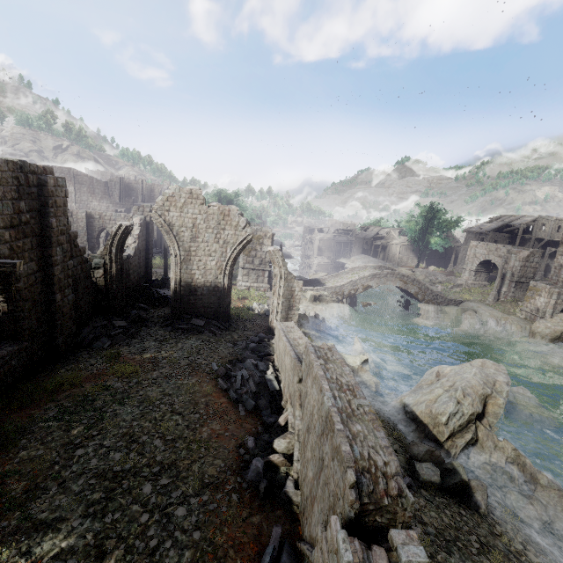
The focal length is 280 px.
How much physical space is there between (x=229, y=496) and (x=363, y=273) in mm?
30359

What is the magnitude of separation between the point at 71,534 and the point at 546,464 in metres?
17.4

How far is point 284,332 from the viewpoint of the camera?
11977mm

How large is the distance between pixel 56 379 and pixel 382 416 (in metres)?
12.4

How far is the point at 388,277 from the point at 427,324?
6.34 meters

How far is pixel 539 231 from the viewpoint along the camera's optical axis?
1615 inches

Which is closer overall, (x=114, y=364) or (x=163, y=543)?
(x=163, y=543)

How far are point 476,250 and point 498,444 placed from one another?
3440cm

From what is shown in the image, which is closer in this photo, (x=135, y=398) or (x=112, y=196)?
(x=135, y=398)

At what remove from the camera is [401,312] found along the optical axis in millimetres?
33281

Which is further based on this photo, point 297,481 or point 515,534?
point 515,534

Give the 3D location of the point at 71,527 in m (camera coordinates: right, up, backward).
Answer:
(-3.90, -4.57, -5.23)

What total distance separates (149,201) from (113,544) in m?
65.4

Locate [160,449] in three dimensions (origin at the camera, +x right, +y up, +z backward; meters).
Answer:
(-3.10, -4.29, -7.20)

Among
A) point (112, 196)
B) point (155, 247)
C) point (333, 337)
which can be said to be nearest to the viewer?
point (333, 337)

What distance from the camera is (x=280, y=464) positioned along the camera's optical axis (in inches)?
267

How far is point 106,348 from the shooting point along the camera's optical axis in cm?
1256

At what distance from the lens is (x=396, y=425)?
11516 mm

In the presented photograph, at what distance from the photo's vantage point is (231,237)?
1584 centimetres

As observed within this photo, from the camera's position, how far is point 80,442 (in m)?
7.19

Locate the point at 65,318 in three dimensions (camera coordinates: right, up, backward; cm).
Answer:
(-887, -154, -1156)

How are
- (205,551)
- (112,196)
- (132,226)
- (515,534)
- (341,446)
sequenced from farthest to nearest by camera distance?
(112,196) > (132,226) > (515,534) > (205,551) > (341,446)

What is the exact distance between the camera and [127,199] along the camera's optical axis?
169ft
